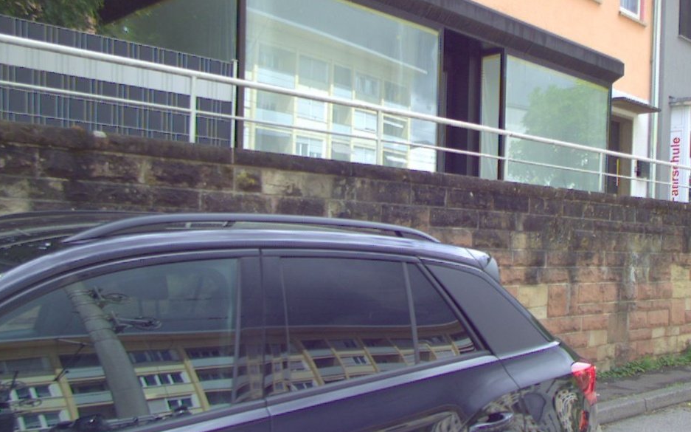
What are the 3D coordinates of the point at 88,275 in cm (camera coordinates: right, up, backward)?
(-56, -12, -162)

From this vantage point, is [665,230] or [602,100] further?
[602,100]

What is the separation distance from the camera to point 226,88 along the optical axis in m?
8.02

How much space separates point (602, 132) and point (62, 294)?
13.2m

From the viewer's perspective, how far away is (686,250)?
853 centimetres

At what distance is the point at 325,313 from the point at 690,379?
5.57m

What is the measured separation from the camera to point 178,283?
1916 millimetres

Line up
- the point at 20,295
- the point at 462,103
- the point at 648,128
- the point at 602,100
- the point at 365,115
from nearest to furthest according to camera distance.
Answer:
the point at 20,295 < the point at 365,115 < the point at 462,103 < the point at 602,100 < the point at 648,128

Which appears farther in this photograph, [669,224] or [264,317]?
[669,224]

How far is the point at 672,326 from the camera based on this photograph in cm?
836

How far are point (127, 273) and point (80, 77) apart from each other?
18.9ft

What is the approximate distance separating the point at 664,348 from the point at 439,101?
4.37 meters

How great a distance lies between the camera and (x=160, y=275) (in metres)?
1.85

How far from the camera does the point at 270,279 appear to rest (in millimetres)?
1901

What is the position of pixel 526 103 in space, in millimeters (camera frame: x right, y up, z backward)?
(2961, 1759, -11919)

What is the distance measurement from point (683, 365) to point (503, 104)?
4.90 m

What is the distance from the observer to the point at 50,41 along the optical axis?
4.16 meters

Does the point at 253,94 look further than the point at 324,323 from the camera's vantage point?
Yes

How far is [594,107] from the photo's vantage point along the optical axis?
13.4 m

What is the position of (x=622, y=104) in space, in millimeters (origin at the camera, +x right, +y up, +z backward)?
(5701, 2187, -14950)

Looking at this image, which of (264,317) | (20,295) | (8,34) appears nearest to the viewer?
(20,295)

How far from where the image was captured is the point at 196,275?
5.93 ft

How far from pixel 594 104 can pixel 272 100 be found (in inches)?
270
